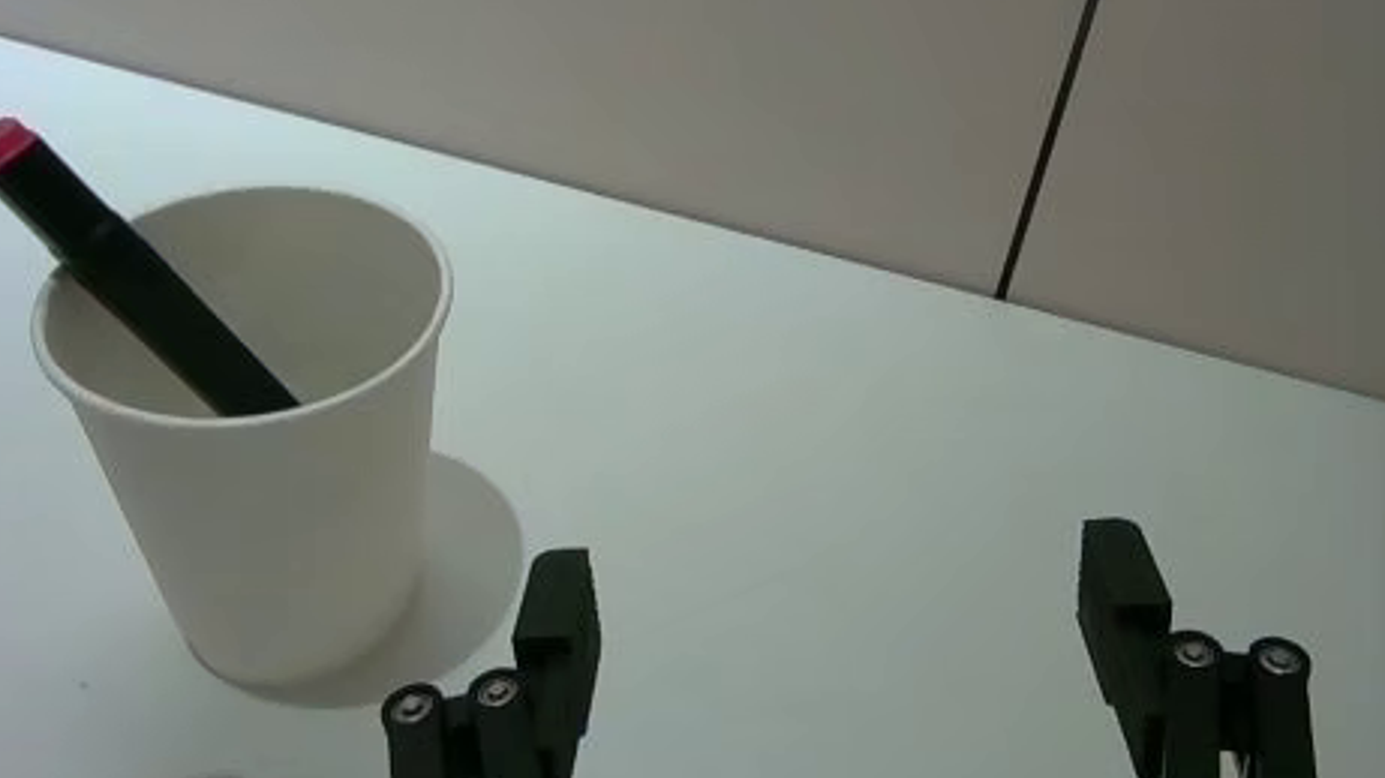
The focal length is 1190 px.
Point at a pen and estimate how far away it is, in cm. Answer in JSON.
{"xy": [142, 289], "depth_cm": 27.6}
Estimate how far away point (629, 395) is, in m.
0.429
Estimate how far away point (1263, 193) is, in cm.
44.8
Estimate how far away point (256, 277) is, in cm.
31.4
